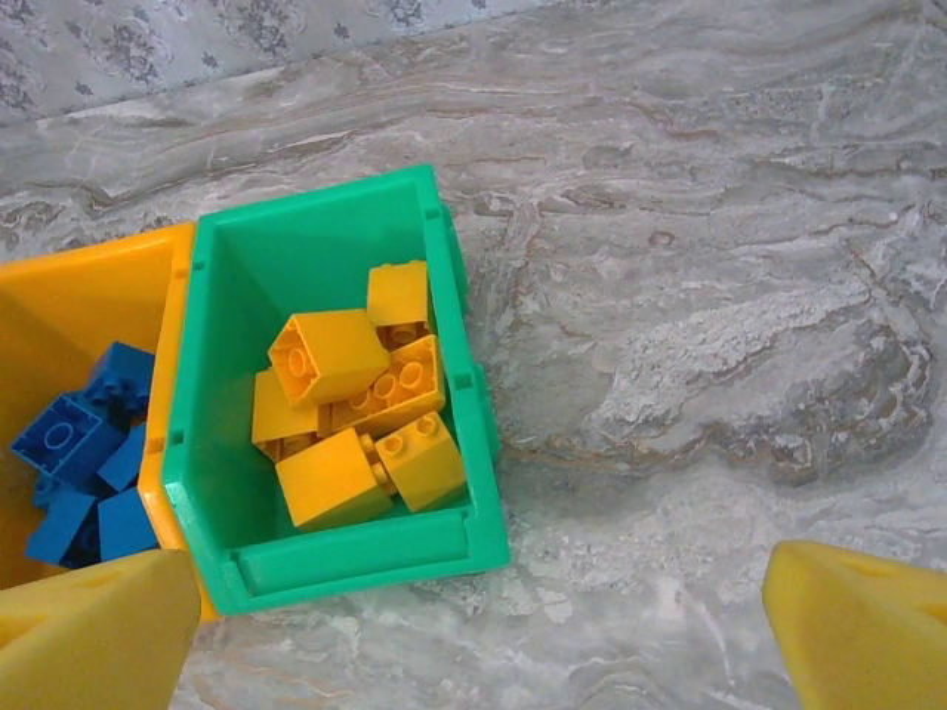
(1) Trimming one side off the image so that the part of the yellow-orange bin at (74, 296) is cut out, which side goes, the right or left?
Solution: Left.
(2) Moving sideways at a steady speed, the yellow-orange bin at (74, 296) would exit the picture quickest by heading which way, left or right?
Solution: Left.
